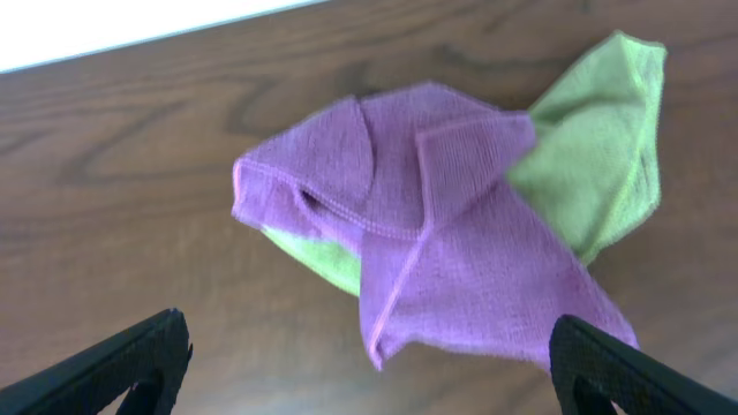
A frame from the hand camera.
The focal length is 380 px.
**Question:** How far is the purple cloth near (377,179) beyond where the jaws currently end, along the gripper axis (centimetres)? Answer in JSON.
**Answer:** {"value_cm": 13.6}

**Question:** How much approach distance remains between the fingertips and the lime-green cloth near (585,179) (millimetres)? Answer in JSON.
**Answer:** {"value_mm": 132}

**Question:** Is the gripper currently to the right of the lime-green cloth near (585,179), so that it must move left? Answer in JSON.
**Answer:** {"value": false}

